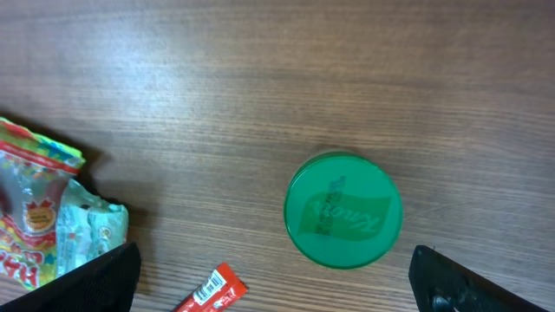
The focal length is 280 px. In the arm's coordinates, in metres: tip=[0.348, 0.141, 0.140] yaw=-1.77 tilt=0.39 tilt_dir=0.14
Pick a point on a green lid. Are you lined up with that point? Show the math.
Green lid: pixel (343, 207)
Spot straight below the gripper: (291, 210)
Gap right in the image ≈ 0.029 m
Gap up in the image ≈ 0.003 m
Image right, in the arm's axes = (cos(yaw), sin(yaw)) = (cos(-1.77), sin(-1.77)) = (-0.198, -0.980)
Image up, in the arm's axes = (-sin(yaw), cos(yaw)) = (0.980, -0.198)
Move = gap right · image right + gap up · image up = 0.029 · (-0.198, -0.980) + 0.003 · (0.980, -0.198) = (-0.003, -0.029) m
New position = tip + move = (0.348, 0.141) + (-0.003, -0.029) = (0.345, 0.112) m
Distance to move = √((-0.003)² + (-0.029)²) = 0.029 m
Lined up (within 0.02 m)? 0.029 ≥ 0.02, so no
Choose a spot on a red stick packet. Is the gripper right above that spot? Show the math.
Red stick packet: pixel (220, 291)
Spot straight below the gripper: (291, 210)
Gap right in the image ≈ -0.071 m
Gap up in the image ≈ -0.101 m
Image right, in the arm's axes = (cos(yaw), sin(yaw)) = (cos(-1.77), sin(-1.77)) = (-0.198, -0.980)
Image up, in the arm's axes = (-sin(yaw), cos(yaw)) = (0.980, -0.198)
Move = gap right · image right + gap up · image up = -0.071 · (-0.198, -0.980) + (-0.101) · (0.980, -0.198) = (-0.085, 0.090) m
New position = tip + move = (0.348, 0.141) + (-0.085, 0.090) = (0.263, 0.231) m
Distance to move = √((-0.085)² + 0.090²) = 0.124 m
Lined up (within 0.02 m)? 0.124 ≥ 0.02, so no
